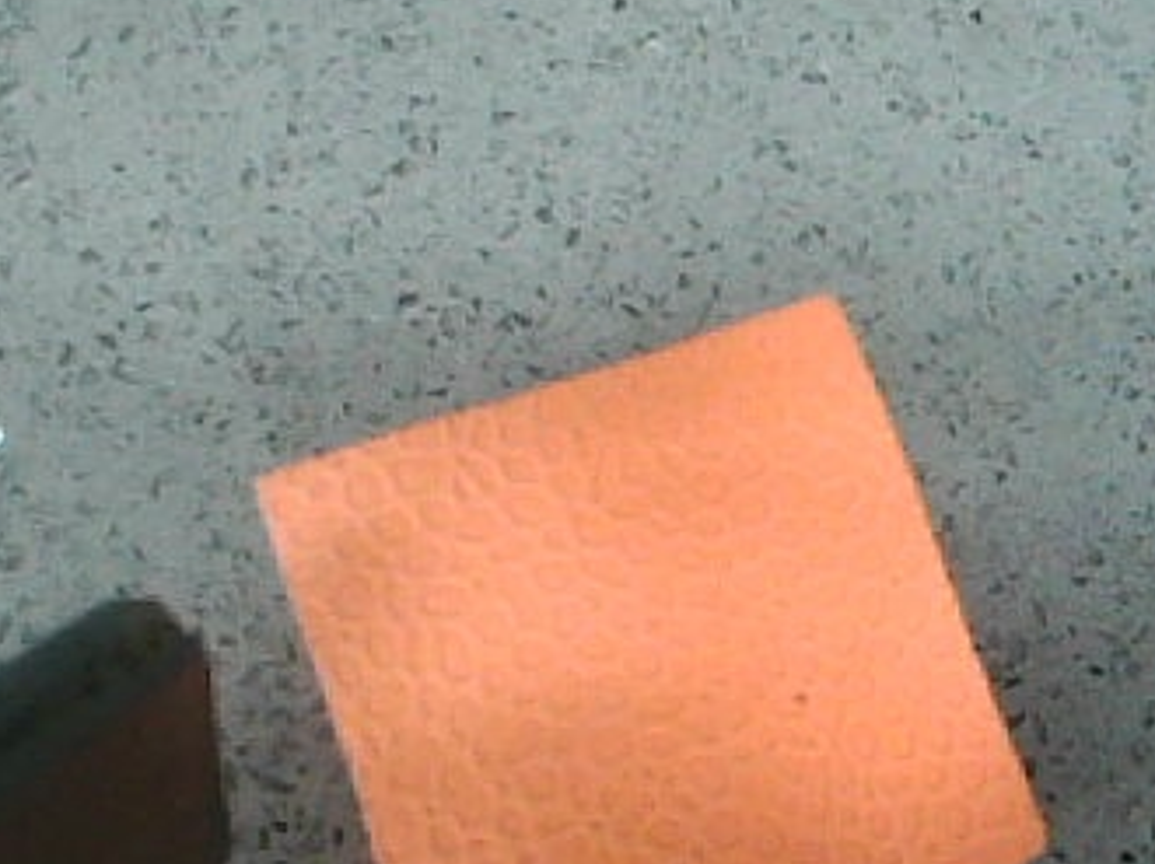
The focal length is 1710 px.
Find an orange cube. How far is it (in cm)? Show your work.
Position in the image: (666, 708)
Opposite edges: (361, 799), (953, 594)
Size in the image = √((953 − 361)² + (799 − 594)²) = 626 px
Physical size ≈ 5.7 cm
Distance from the camera = focal length × physical size ÷ size in the image = 1710 × 5.7 ÷ 626 = 15.6 cm
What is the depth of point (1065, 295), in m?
0.249
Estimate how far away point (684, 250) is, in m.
0.243
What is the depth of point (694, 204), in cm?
24.6
